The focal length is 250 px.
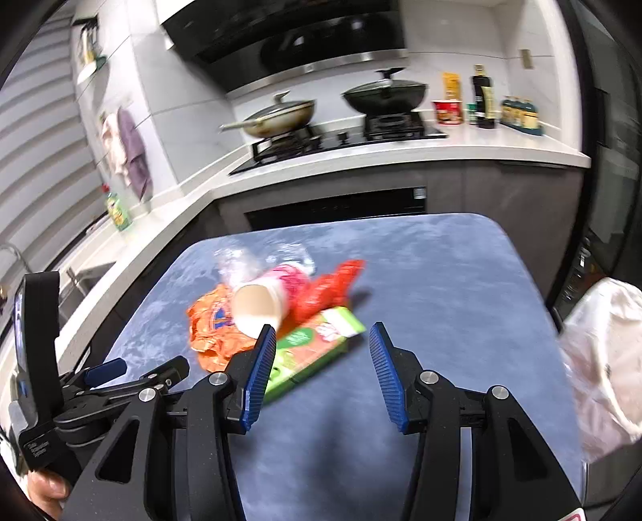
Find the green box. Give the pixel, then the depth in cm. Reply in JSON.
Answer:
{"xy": [316, 344], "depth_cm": 22.2}

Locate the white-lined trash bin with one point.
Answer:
(602,361)

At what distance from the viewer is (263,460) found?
0.17m

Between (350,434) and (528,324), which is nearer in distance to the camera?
(350,434)

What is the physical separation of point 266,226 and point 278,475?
76.8 cm

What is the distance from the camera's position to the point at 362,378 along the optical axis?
21.9 centimetres

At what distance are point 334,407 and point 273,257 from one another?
0.26 m

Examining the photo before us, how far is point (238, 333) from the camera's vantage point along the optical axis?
0.873ft

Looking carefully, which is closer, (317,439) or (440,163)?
(317,439)

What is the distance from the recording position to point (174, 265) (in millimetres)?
509

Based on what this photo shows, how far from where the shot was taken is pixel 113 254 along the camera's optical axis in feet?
1.89

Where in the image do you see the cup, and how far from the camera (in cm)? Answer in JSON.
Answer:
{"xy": [261, 301], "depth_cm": 23.7}

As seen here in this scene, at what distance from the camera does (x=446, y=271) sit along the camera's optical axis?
0.995 ft

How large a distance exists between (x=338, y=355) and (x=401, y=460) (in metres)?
0.13

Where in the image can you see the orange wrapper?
[212,325]

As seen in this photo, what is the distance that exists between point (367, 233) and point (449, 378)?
0.28 meters

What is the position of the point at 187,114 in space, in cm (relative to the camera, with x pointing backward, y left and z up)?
(-79.2, 54.9, 60.9)

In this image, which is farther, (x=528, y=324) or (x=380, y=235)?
(x=380, y=235)

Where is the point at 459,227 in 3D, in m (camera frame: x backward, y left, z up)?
(-0.373, -0.234, 0.057)

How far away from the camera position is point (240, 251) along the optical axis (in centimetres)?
30.0

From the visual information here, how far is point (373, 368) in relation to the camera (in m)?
0.23
